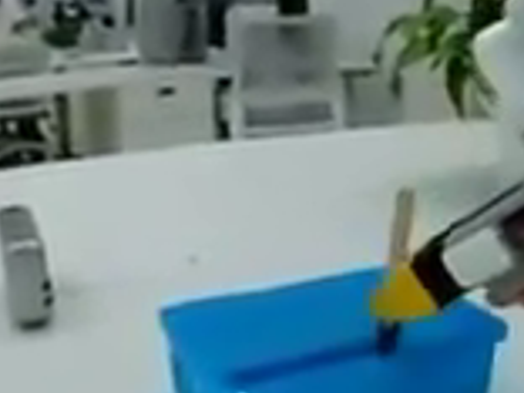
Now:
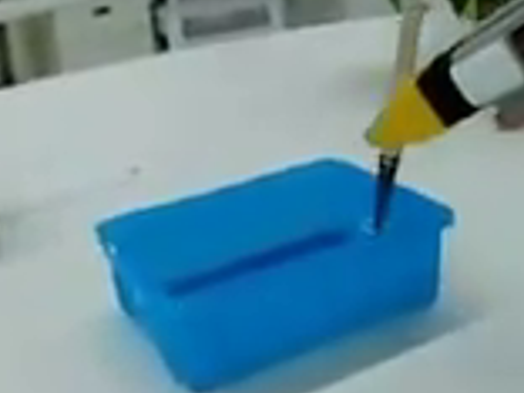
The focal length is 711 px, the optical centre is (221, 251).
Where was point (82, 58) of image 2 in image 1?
[143, 138]
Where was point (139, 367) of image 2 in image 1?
out of view
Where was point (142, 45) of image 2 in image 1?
[203, 131]
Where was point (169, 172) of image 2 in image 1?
[228, 263]
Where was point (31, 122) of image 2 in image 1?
[94, 199]
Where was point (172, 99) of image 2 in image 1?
[233, 190]
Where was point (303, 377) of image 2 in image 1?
out of view
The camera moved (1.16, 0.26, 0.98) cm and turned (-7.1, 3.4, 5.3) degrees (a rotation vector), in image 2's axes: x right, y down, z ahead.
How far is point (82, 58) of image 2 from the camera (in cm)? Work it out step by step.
Match in image 1: (143, 138)
Lens distortion: too large to triangulate
Depth by eye ≈ 274.0 cm
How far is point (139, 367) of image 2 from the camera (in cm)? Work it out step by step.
Match in image 1: out of view, so can't triangulate
Depth by eye ≈ 36.5 cm
